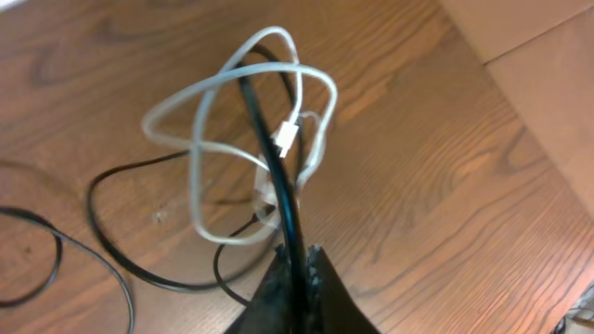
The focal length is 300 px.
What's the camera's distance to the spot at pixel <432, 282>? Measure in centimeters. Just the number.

42.9

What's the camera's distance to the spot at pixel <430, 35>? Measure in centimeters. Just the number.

48.3

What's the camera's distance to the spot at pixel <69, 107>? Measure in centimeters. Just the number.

35.8

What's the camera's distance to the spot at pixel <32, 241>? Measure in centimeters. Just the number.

33.3

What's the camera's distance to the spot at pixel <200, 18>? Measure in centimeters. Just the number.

40.7

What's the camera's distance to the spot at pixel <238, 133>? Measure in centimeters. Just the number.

39.7

